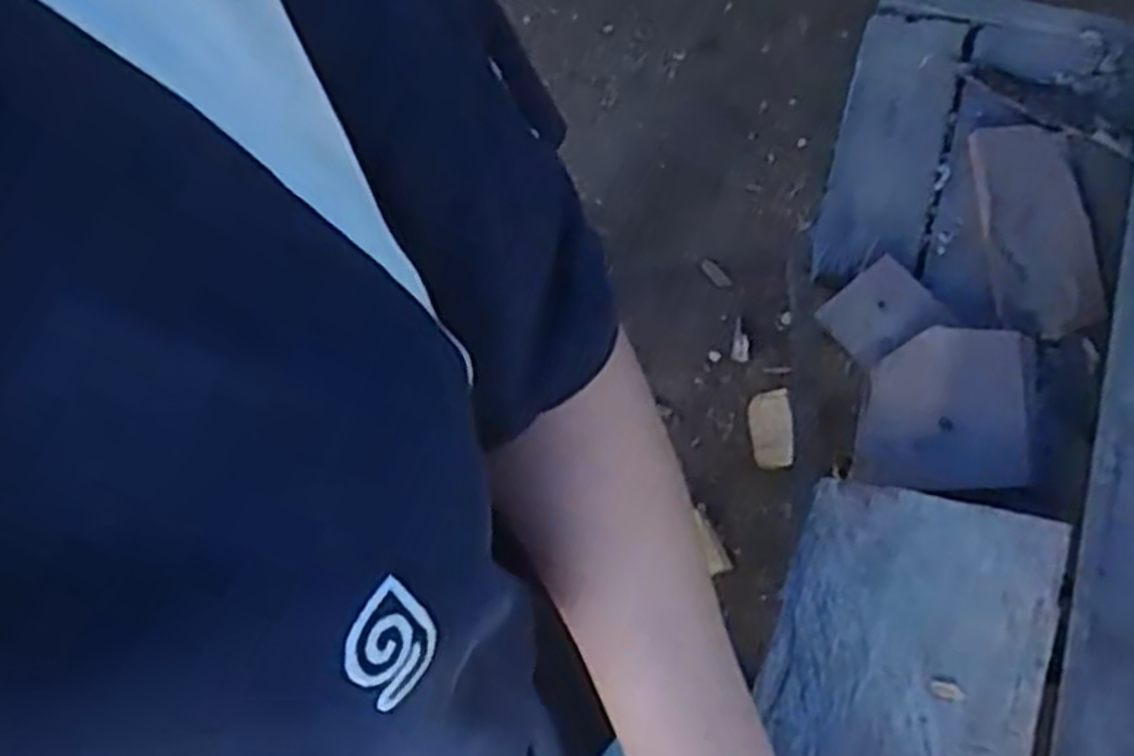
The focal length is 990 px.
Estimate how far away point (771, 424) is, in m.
1.099
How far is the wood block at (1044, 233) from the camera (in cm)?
55.0
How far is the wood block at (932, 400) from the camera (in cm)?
51.0
